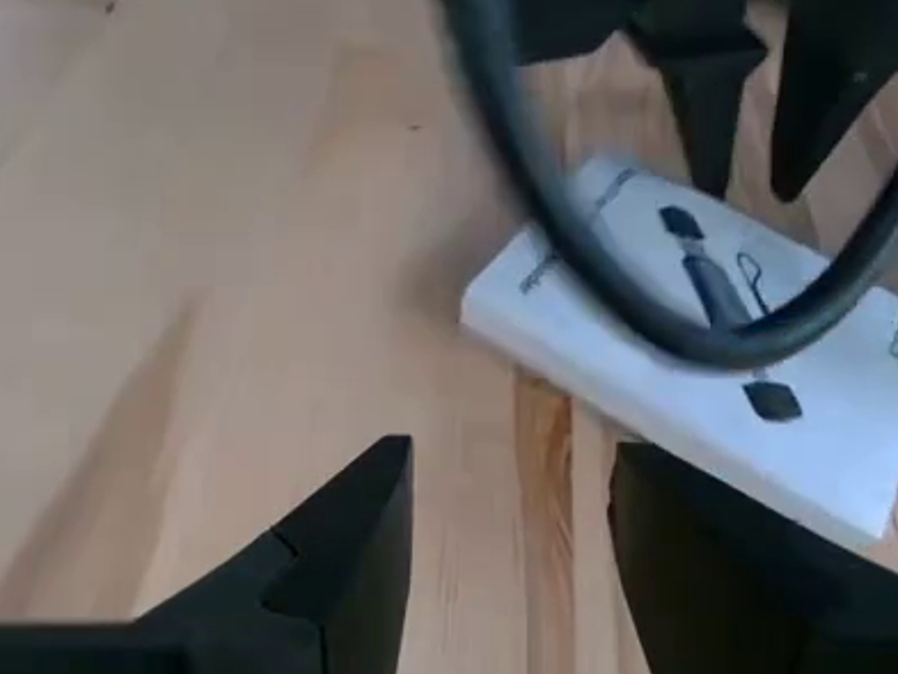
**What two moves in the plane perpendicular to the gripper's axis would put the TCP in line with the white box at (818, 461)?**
It's 7.7 cm to the right and 3.4 cm down.

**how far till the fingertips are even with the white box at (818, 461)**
Roughly 5.9 cm ahead of the tips.

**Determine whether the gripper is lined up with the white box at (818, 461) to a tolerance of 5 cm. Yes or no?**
No.

